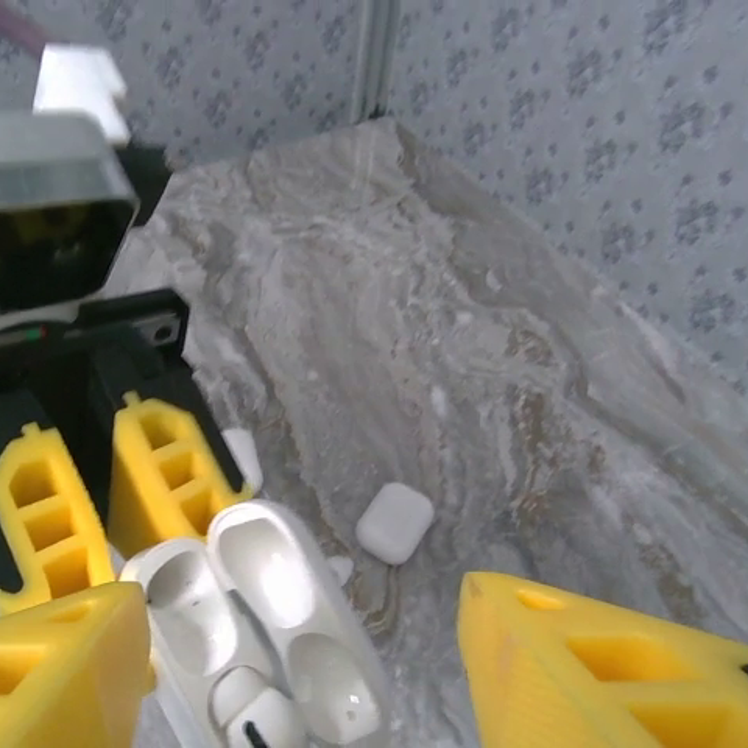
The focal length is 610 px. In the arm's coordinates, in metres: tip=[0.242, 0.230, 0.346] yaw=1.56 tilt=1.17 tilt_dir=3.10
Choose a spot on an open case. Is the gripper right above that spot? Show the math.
Open case: pixel (264, 600)
Spot straight below the gripper: (289, 688)
Error right in the image ≈ -0.006 m
Error up in the image ≈ 0.015 m
Image right, in the arm's axes = (cos(yaw), sin(yaw)) = (cos(1.56), sin(1.56)) = (0.011, 1.000)
Image up, in the arm's axes = (-sin(yaw), cos(yaw)) = (-1.000, 0.011)
Move = error right × image right + error up × image up = -0.006 × (0.011, 1.000) + 0.015 × (-1.000, 0.011) = (-0.015, -0.006) m
Goal = tip + move = (0.242, 0.230) + (-0.015, -0.006) = (0.227, 0.224) m
Length of the move = √((-0.015)² + (-0.006)²) = 0.016 m
Lined up (within 0.02 m)? 0.016 < 0.02, so yes
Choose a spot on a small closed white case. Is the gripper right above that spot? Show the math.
Small closed white case: pixel (393, 521)
Spot straight below the gripper: (289, 688)
Error right in the image ≈ 0.087 m
Error up in the image ≈ 0.177 m
Image right, in the arm's axes = (cos(yaw), sin(yaw)) = (cos(1.56), sin(1.56)) = (0.011, 1.000)
Image up, in the arm's axes = (-sin(yaw), cos(yaw)) = (-1.000, 0.011)
Move = error right × image right + error up × image up = 0.087 × (0.011, 1.000) + 0.177 × (-1.000, 0.011) = (-0.176, 0.089) m
Goal = tip + move = (0.242, 0.230) + (-0.176, 0.089) = (0.066, 0.319) m
Length of the move = √((-0.176)² + 0.089²) = 0.197 m
Lined up (within 0.02 m)? 0.197 ≥ 0.02, so no
